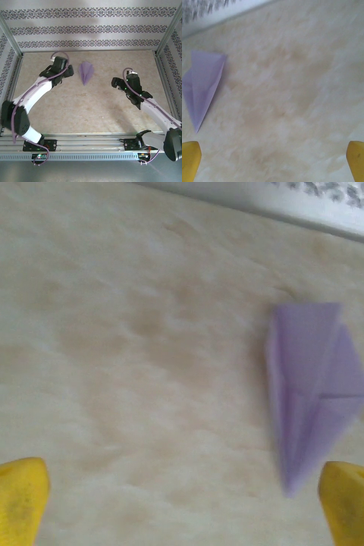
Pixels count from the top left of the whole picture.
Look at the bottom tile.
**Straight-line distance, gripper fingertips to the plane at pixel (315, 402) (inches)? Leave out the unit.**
10.4

